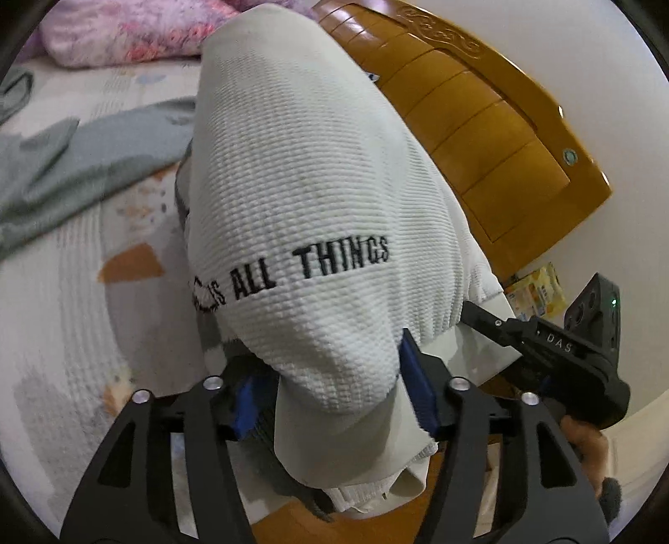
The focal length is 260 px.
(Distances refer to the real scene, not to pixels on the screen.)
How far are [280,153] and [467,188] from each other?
2.599 feet

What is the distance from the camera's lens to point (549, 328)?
114 millimetres

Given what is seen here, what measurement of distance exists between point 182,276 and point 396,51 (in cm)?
110.6

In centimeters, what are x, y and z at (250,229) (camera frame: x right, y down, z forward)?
(-2.5, -1.2, 7.5)

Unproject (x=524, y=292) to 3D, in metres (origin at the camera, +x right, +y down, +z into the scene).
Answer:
(0.662, 0.084, 0.714)

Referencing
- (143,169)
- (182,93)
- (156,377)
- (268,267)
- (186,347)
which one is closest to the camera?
(268,267)

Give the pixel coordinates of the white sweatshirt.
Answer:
(301, 201)

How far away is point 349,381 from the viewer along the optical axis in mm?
85

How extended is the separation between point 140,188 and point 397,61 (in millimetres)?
1014

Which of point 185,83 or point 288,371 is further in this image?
point 185,83

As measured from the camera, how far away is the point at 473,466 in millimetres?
40

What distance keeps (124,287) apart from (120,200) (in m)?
0.095

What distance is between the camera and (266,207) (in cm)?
7.6

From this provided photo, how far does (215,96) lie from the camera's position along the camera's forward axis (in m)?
0.080

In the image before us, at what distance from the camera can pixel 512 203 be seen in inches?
24.80

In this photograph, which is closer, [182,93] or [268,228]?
[268,228]

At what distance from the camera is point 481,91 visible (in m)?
0.607

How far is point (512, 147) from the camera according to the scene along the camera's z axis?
0.593 meters
